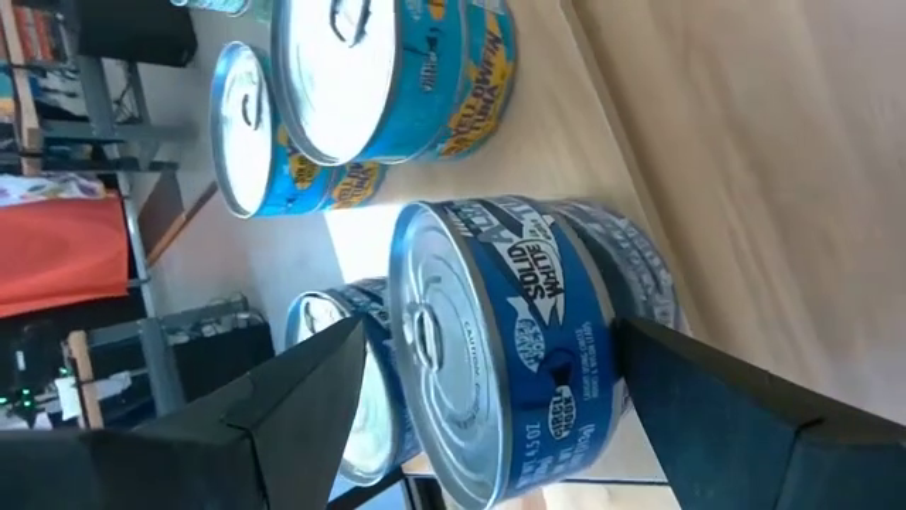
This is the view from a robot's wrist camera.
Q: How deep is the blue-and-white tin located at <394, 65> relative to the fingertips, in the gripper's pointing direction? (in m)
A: 0.057
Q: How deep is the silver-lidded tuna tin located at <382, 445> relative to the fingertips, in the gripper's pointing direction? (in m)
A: 0.044
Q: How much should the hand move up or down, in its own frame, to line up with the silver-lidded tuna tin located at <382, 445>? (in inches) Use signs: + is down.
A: 2.8
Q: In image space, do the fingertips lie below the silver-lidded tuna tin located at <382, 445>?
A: No.
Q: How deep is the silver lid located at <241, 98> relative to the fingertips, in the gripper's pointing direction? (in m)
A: 0.134
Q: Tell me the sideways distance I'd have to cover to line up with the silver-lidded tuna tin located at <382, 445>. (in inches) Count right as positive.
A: -1.5
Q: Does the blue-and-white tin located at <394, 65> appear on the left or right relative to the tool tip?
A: left
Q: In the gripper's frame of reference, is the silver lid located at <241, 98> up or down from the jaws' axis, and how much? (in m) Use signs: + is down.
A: -0.054
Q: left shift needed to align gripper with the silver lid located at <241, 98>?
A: Yes.
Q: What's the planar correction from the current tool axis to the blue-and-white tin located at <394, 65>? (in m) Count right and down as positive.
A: (-0.029, -0.063)
